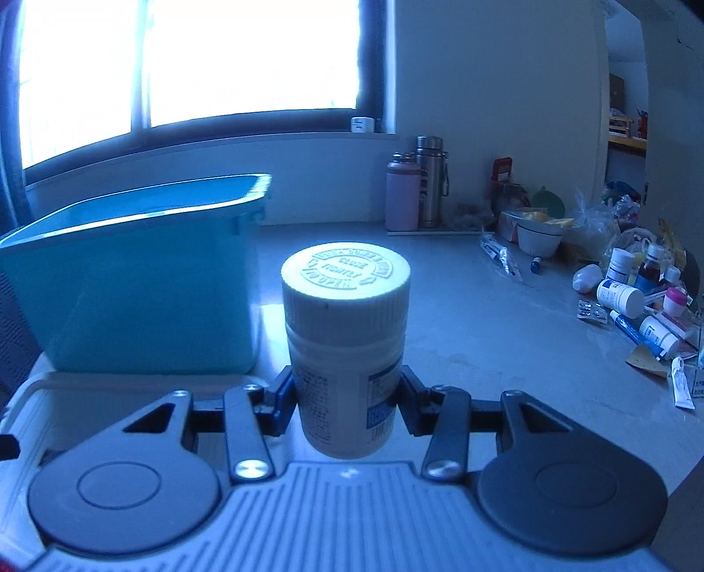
Pixel (223,290) lies at roughly 256 mm from the camera.
Pixel (468,497) lies at roughly 46 mm from the camera.
Pixel (416,190) lies at roughly 753 mm from the camera.
Pixel (430,418) lies at roughly 93 mm from the camera.
Pixel (544,73) lies at roughly 736 mm from the camera.
Pixel (80,383) lies at roughly 249 mm from the camera.
